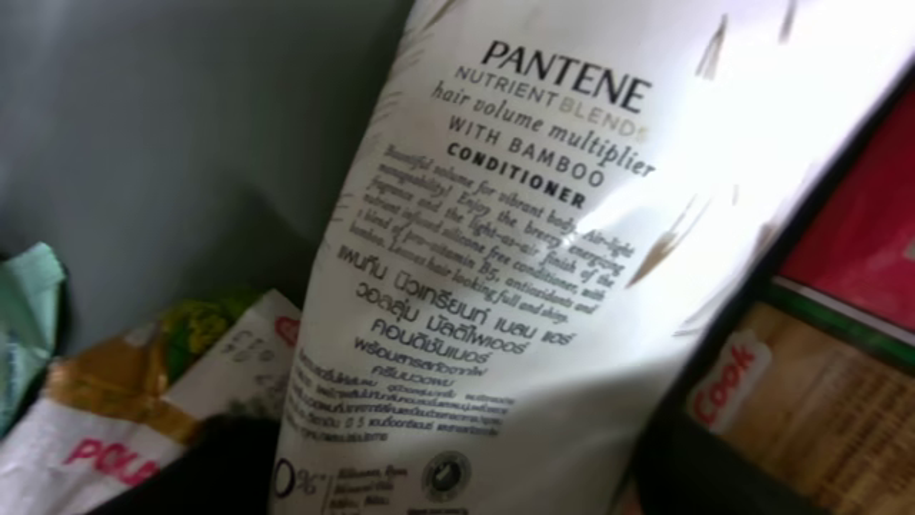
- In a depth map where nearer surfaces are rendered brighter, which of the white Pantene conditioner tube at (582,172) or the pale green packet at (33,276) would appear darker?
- the pale green packet
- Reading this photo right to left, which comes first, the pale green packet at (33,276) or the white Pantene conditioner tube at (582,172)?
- the white Pantene conditioner tube
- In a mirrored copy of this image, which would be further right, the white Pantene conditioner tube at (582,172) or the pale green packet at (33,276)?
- the pale green packet
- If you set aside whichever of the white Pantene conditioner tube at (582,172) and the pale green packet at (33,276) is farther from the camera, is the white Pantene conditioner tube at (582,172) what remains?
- yes
